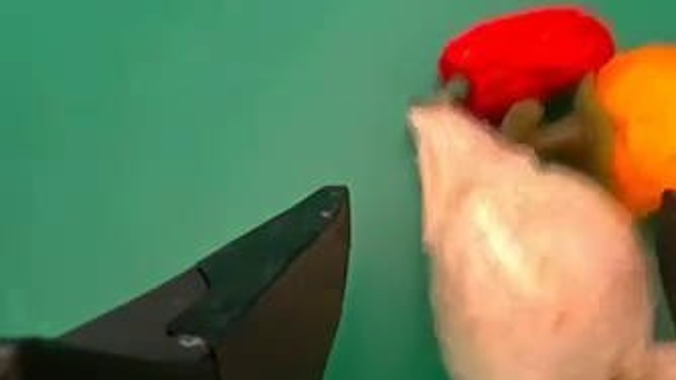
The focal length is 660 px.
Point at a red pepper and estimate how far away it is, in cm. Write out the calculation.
Position in the image: (527, 53)
Opposite edges: (464, 82), (601, 22)
Size in the image = sqrt((601 - 464)^2 + (82 - 22)^2) = 150 px
Real size ≈ 3.2 cm
Distance = focal length * real size / size in the image = 660 * 3.2 / 150 = 14.1 cm
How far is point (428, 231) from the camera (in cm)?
12.2
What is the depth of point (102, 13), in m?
0.153
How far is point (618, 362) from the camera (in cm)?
11.0
